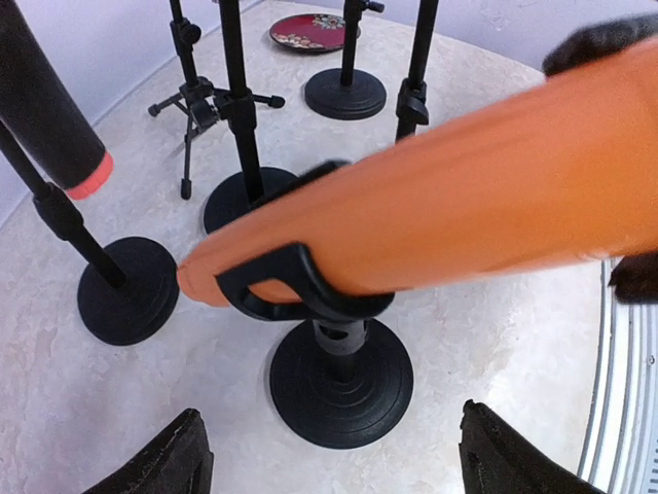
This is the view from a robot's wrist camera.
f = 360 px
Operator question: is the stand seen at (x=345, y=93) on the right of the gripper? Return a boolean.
True
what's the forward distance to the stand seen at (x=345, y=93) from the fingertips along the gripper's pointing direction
43.1 cm.
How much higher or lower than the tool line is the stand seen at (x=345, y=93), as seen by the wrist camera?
Up 7.2 cm.
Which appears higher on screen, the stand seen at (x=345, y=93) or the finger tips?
The stand seen at (x=345, y=93).
